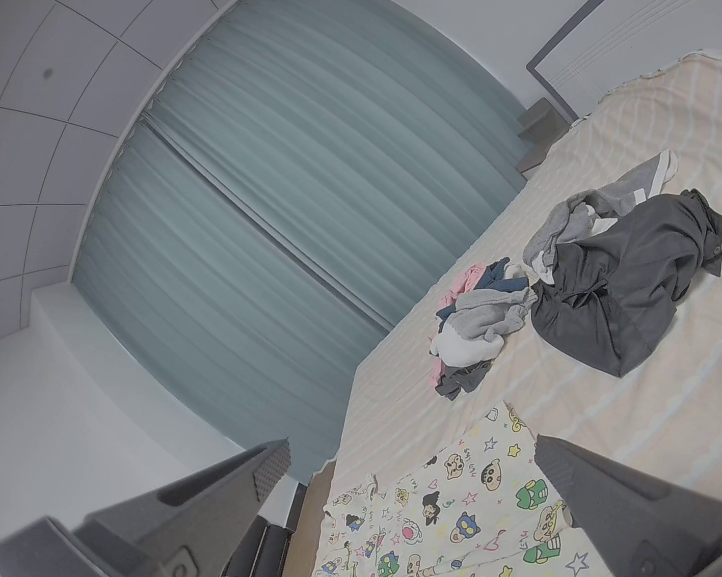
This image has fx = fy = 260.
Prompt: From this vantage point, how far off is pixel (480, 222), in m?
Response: 1.527 m or so.

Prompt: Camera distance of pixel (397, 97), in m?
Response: Looks like 1.429 m.

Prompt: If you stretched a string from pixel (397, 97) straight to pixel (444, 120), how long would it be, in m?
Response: Around 0.321 m.

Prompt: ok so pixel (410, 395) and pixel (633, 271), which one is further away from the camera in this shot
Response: Pixel (410, 395) lies farther out.

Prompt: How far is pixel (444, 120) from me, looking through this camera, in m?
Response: Approximately 1.431 m.

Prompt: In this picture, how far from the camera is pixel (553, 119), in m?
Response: The depth is 1.166 m.

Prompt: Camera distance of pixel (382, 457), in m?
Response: Looks like 0.627 m.

